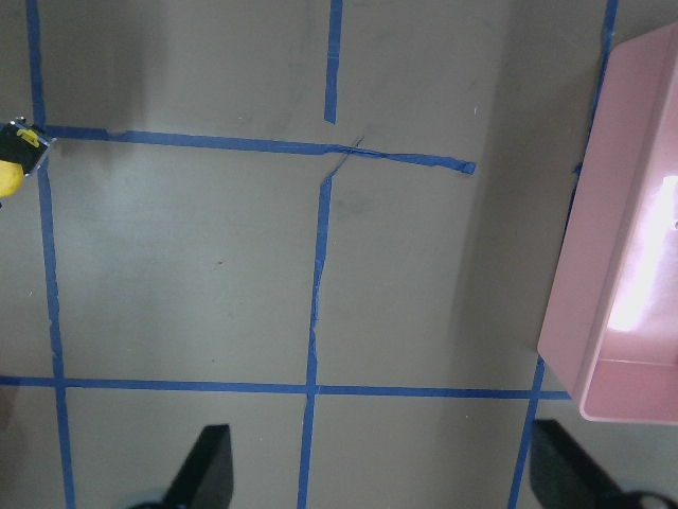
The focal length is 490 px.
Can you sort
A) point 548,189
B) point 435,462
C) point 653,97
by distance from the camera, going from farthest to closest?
point 435,462, point 548,189, point 653,97

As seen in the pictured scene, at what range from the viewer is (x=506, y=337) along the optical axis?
50.0 cm

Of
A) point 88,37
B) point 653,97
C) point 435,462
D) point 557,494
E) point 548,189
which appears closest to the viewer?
point 557,494

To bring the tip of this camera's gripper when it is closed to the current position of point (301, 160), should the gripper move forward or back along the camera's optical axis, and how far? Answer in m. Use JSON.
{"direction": "forward", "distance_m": 0.275}

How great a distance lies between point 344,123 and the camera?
42.9 cm

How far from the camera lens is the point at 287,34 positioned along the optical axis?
40.6 centimetres

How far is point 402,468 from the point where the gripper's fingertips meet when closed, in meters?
0.41

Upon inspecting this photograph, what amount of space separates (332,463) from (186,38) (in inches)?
17.10

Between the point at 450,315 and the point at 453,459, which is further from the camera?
the point at 453,459

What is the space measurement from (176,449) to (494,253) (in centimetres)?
37.6

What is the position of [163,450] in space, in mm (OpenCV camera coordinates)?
(-182, 199, 505)

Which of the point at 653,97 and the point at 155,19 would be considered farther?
the point at 155,19

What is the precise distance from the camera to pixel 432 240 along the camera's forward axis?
0.47m

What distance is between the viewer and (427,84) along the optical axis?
1.396 ft

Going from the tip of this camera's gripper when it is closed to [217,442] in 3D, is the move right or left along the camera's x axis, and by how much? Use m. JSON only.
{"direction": "left", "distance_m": 0.045}

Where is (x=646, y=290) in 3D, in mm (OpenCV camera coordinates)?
(309, 34, 494)

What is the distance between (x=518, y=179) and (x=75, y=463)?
52.2 centimetres

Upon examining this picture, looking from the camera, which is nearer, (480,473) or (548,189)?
(548,189)

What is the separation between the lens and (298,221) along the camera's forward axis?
0.45 metres

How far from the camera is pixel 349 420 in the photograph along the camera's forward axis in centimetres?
51.2

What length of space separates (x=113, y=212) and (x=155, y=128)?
8.4cm

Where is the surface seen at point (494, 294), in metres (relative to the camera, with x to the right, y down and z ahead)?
(0.152, 0.038, 0.486)

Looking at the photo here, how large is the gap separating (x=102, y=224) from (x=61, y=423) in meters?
0.21

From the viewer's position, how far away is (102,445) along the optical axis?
0.50 m

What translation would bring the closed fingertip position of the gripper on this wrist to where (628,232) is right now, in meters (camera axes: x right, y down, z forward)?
(0.206, -0.075, 0.211)

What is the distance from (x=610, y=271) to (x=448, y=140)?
0.17m

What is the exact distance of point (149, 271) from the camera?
1.483 ft
